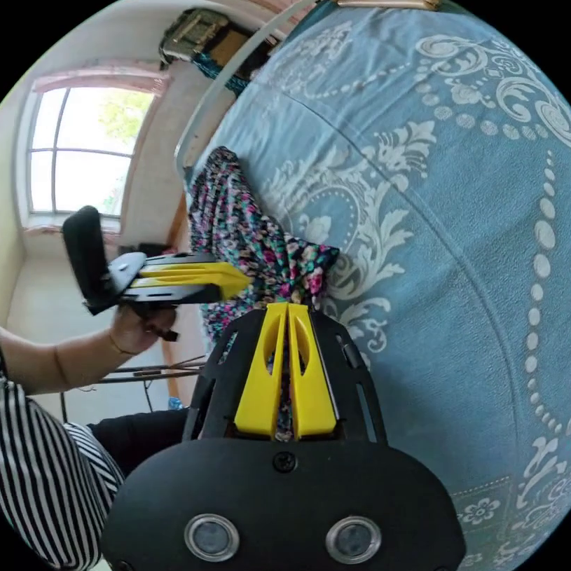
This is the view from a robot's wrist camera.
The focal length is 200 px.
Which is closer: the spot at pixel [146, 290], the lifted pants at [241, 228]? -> spot at pixel [146, 290]
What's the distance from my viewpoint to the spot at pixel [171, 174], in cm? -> 191.9
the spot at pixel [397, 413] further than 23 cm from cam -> no
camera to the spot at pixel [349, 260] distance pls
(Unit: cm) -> 15.7
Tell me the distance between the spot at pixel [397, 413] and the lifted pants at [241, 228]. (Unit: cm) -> 25.4
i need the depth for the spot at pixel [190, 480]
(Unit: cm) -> 3.0
